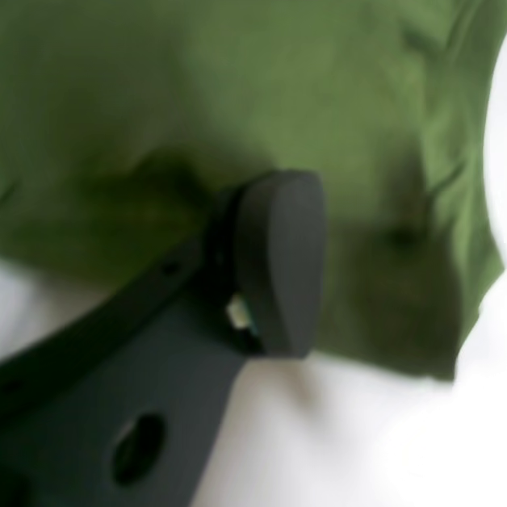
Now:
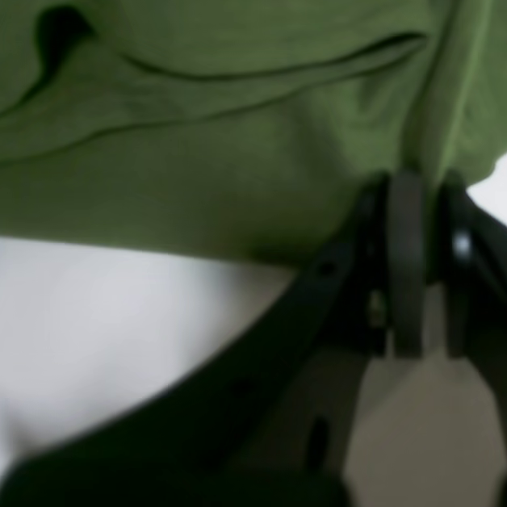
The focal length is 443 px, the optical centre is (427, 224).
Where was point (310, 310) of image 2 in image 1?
on the gripper
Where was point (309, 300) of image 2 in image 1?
on the gripper
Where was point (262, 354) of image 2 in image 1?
on the gripper
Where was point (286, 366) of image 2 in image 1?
on the gripper
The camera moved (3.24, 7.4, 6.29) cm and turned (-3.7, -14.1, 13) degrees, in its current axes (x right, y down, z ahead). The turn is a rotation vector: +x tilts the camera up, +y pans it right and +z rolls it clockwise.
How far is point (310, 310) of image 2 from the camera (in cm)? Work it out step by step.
Same point in image 1: it moves with the camera, so can't triangulate
Depth ≈ 7.3 cm
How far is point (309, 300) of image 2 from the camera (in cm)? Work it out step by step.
Same point in image 1: it moves with the camera, so can't triangulate
Depth ≈ 7.5 cm
